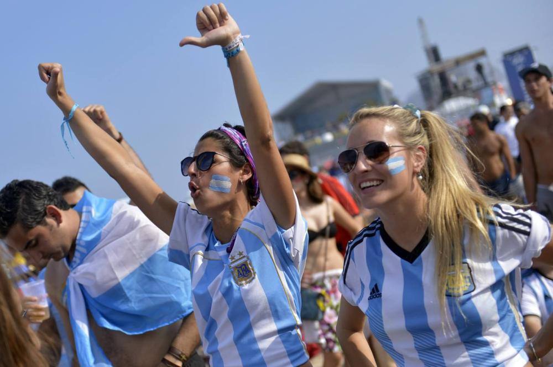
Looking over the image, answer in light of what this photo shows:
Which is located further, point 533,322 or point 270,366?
point 533,322

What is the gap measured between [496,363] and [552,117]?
444 cm

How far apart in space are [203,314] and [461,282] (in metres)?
1.09

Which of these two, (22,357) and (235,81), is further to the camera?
(235,81)

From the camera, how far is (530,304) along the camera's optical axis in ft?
11.6

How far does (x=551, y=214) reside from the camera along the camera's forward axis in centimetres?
589

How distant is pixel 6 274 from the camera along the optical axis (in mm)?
1700

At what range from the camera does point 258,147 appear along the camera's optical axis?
241 cm

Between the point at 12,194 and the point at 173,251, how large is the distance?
3.79 ft

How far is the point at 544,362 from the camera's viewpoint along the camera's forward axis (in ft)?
9.05

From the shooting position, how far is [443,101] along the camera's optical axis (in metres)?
38.4

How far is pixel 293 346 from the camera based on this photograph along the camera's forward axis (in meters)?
2.45

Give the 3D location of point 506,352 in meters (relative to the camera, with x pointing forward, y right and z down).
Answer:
(2.23, 0.87, 0.64)

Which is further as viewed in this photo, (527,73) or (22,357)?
(527,73)

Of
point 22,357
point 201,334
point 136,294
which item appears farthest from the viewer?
point 136,294

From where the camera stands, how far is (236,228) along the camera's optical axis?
278 centimetres

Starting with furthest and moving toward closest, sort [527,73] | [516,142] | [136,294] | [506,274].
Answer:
[516,142] > [527,73] > [136,294] > [506,274]

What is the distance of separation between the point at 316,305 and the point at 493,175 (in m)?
5.11

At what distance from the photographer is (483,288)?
221cm

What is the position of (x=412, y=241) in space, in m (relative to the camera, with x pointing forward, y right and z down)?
(2.36, 0.54, 0.23)

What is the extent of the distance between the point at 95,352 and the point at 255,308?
1412mm

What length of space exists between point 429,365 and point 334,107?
165 feet

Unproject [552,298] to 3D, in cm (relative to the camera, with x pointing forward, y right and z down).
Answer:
(353, 165, 69)
